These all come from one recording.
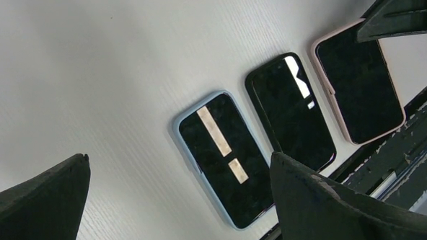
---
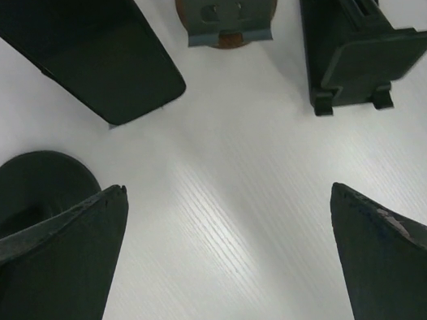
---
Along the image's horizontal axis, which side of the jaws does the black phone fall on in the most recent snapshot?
left
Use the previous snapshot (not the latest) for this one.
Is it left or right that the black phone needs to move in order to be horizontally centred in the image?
left
